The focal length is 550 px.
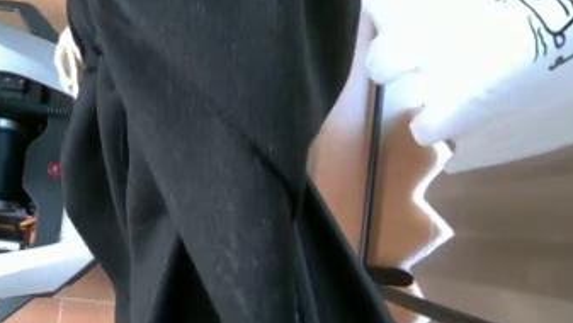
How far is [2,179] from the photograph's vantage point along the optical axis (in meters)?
0.947

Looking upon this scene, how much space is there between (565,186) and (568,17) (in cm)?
33.8

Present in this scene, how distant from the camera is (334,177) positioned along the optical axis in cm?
129.6

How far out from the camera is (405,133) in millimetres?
1340

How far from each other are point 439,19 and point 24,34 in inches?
27.74

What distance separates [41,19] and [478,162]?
800mm

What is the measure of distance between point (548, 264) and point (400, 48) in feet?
1.299

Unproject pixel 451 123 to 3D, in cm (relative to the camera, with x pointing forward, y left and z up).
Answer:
(85.0, -23.7, 5.5)

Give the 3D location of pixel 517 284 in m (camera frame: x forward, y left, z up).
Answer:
(0.873, -0.345, -0.188)

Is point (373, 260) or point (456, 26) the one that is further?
point (373, 260)

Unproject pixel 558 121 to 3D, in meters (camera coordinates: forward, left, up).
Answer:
(0.668, -0.302, 0.044)

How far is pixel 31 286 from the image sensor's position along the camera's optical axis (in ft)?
2.978

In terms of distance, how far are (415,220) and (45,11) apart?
969mm

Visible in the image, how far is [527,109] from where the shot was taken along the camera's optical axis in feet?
2.279

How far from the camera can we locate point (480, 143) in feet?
2.742

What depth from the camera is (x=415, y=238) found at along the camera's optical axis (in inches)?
51.90

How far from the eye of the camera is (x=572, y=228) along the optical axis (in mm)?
886

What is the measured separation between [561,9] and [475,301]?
53.1 centimetres

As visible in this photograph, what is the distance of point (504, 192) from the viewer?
1.033 metres
